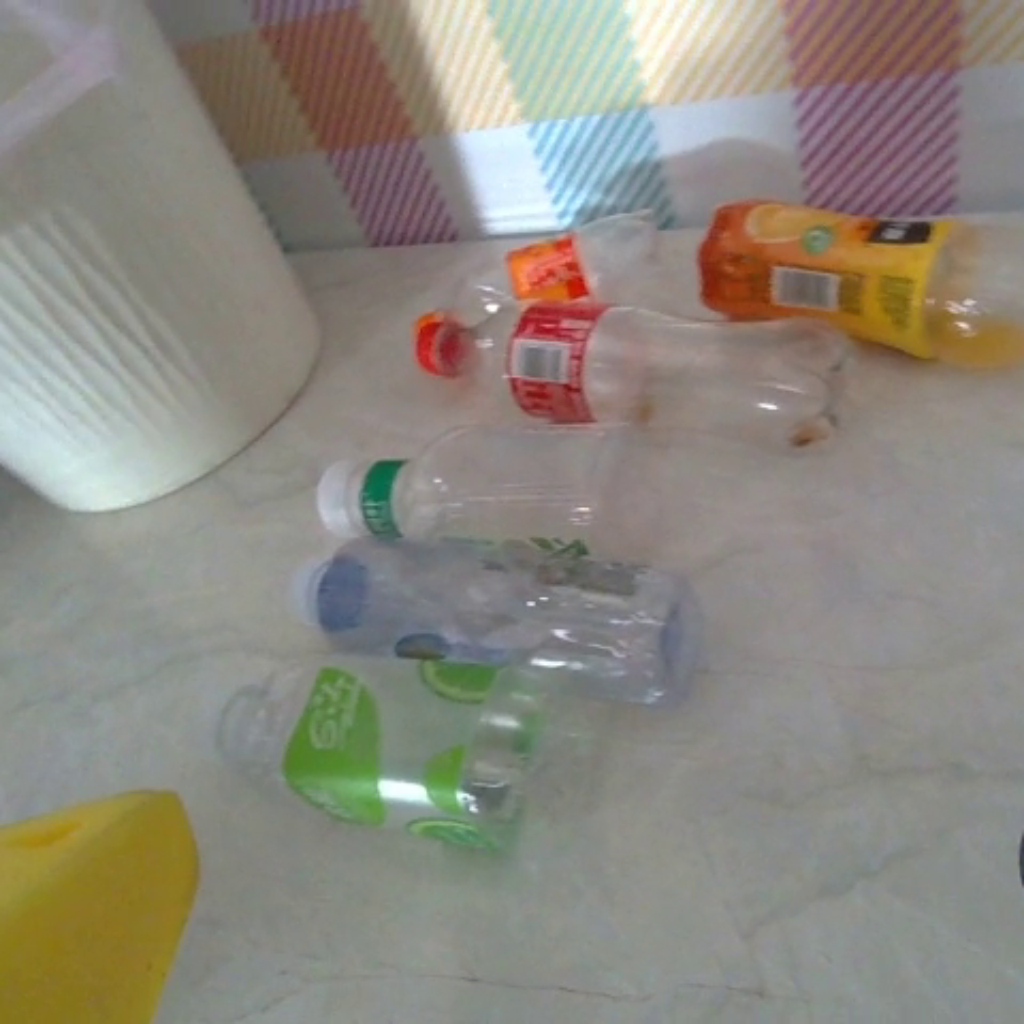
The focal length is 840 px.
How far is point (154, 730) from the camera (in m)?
0.396
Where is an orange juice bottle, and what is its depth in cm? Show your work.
Location: (958, 293)
Endpoints: (914, 355), (931, 223)
Size in pixels = sqrt((931 - 914)^2 + (355 - 223)^2) = 133 px
Real size: about 5.8 cm
Distance from the camera = focal length * real size / size in pixels = 840 * 5.8 / 133 = 36.6 cm
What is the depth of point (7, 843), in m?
0.077
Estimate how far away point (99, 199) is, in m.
0.411
